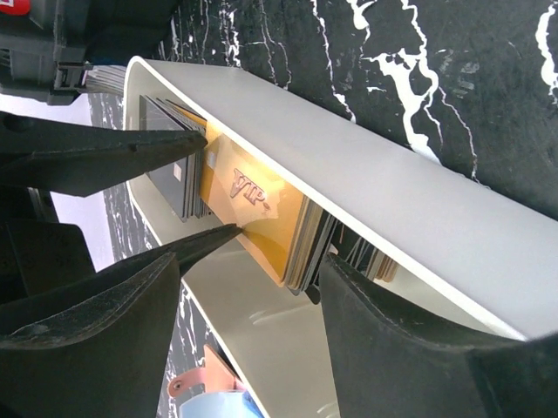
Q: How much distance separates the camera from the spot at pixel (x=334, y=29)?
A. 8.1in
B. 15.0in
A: A
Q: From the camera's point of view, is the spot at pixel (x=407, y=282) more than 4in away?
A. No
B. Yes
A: B
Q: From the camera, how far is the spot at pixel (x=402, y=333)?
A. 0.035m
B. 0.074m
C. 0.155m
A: B
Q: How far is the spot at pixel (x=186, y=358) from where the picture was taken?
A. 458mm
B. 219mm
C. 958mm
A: A
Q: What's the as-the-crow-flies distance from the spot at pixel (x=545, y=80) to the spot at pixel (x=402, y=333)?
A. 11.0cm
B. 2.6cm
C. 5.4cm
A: A
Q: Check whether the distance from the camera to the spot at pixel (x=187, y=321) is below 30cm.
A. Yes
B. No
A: B
